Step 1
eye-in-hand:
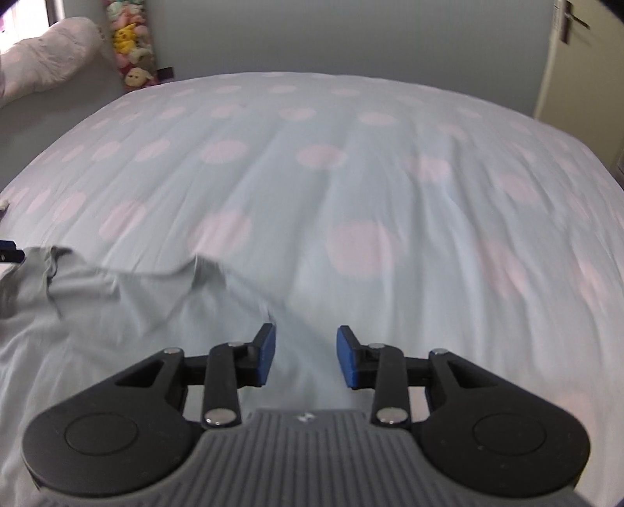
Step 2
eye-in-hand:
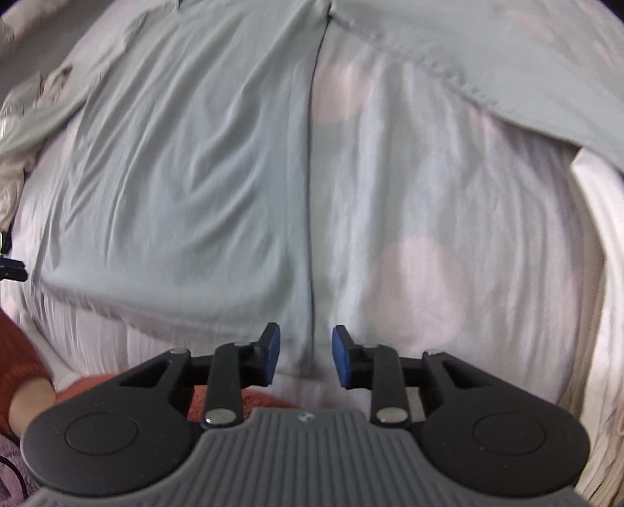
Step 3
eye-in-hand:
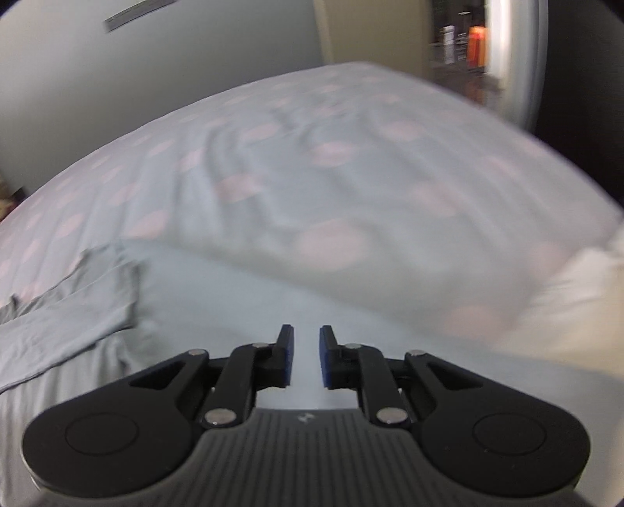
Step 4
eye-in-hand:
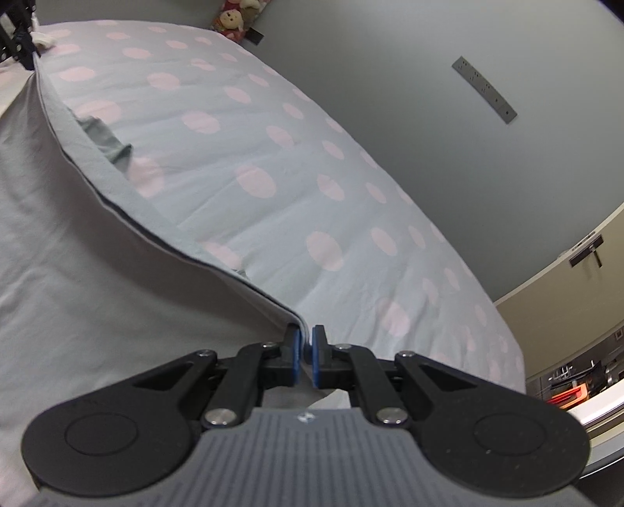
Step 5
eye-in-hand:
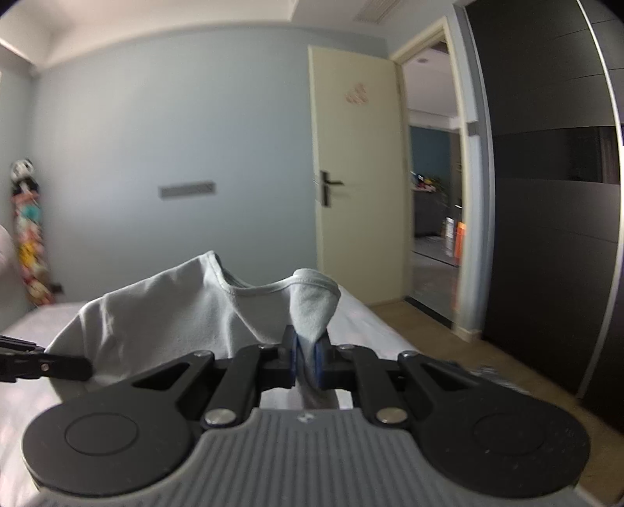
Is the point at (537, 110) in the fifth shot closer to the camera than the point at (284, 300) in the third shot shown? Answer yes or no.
No
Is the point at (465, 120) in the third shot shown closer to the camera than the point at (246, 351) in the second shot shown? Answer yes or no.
No
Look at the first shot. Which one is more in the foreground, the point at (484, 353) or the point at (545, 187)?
point at (484, 353)
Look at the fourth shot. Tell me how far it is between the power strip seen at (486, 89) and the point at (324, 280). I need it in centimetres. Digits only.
142.6
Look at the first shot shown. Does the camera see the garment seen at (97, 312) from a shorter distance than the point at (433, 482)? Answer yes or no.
No
